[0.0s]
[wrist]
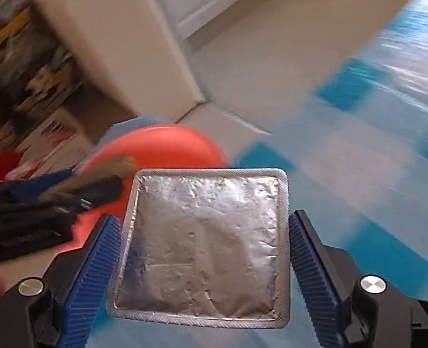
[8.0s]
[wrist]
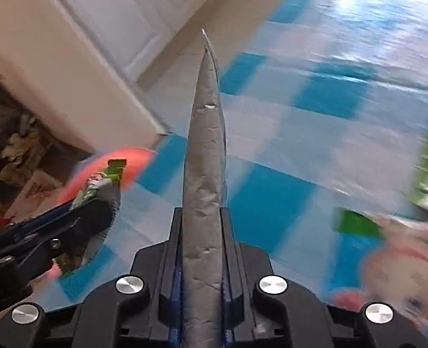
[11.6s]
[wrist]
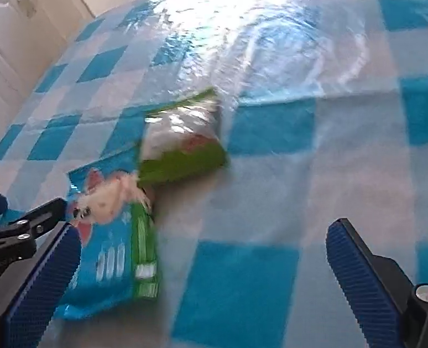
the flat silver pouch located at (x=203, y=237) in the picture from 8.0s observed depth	0.10 meters.
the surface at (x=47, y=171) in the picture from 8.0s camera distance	1.36 meters.
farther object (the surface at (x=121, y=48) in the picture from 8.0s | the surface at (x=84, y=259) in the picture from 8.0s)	The surface at (x=121, y=48) in the picture from 8.0s.
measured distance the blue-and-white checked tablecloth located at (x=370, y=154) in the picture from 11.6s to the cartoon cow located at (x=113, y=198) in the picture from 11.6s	0.16 meters.
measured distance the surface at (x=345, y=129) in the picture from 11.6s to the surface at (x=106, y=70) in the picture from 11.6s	0.27 meters.
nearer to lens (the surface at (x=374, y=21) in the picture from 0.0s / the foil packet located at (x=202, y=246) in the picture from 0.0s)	The foil packet located at (x=202, y=246) in the picture from 0.0s.
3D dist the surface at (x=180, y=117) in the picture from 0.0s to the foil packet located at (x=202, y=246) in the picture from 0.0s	1.14 meters.
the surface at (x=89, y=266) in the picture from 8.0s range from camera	0.26 meters.
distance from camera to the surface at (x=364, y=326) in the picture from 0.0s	0.07 meters.
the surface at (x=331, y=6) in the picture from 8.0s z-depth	0.32 meters.
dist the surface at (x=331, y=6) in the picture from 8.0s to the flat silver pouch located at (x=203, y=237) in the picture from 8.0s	0.33 meters.
